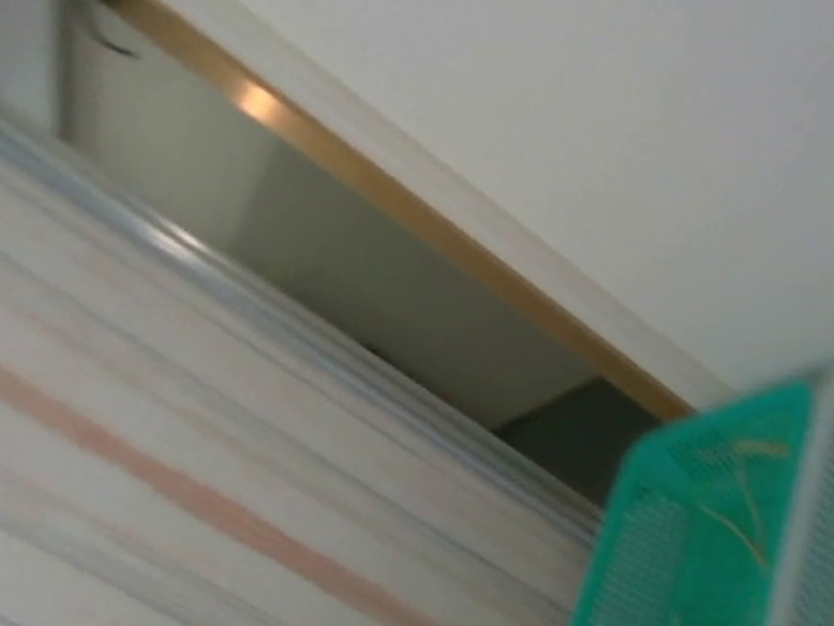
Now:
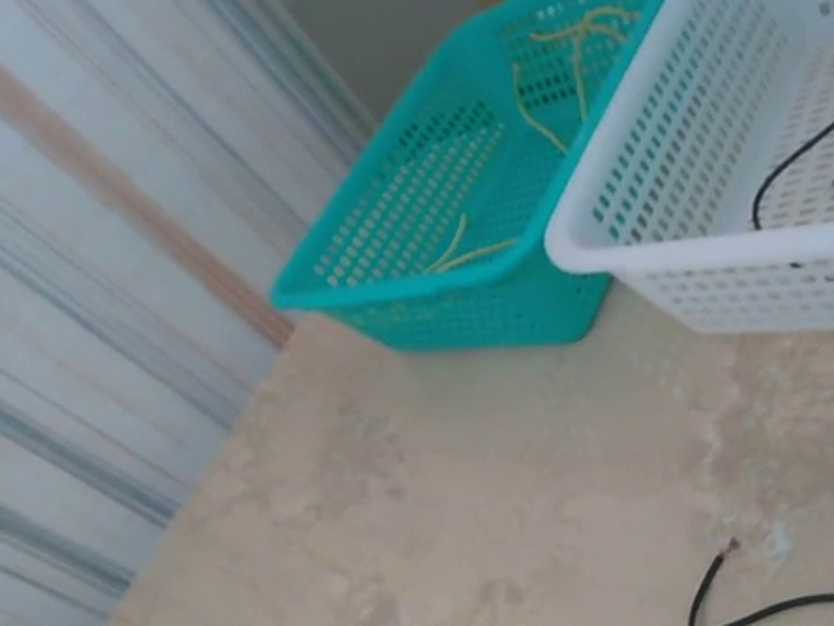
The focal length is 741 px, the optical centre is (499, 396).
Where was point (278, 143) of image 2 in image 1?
[515, 540]
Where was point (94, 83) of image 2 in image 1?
[385, 545]
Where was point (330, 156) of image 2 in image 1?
[555, 535]
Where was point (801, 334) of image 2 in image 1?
out of view
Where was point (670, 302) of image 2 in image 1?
out of view
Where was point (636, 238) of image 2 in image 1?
out of view
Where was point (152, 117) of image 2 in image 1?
[425, 555]
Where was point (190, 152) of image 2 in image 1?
[454, 572]
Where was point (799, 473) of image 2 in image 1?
out of view
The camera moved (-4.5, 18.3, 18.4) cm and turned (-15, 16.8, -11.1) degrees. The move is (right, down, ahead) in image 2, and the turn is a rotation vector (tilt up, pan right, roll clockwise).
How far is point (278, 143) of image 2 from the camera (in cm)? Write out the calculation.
Match in image 1: (515, 540)
Lens distortion: small
With the camera's turn undone = (515, 540) rotated by (15, -16.8, 11.1) degrees = (284, 325)
Parallax in y = 325 - 143 = 182 px
Pixels from centre = 325 - 396 = -71 px
Depth = (focal length × move down - pixels from centre × move ahead) / parallax = (741 × 18.3 - (-71) × 18.4) / 182 = (13560.3 - (-1306.4)) / 182 = 14866.7 / 182 = 81.7 cm
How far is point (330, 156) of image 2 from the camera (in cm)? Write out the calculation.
Match in image 1: (555, 535)
Lens distortion: small
With the camera's turn undone = (555, 535) rotated by (15, -16.8, 11.1) degrees = (327, 327)
Parallax in y = 327 - 156 = 171 px
Pixels from centre = 327 - 396 = -69 px
Depth = (focal length × move down - pixels from centre × move ahead) / parallax = (741 × 18.3 - (-69) × 18.4) / 171 = (13560.3 - (-1269.6)) / 171 = 14829.9 / 171 = 86.7 cm
